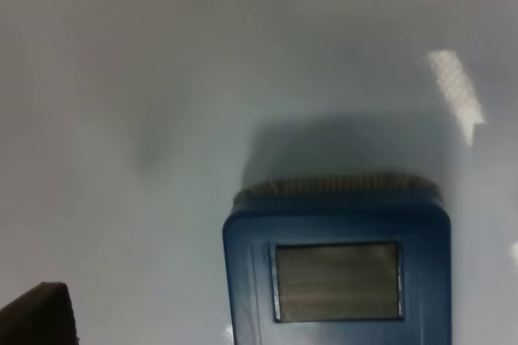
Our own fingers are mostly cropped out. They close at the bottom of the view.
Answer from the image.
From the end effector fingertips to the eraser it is two centimetres.
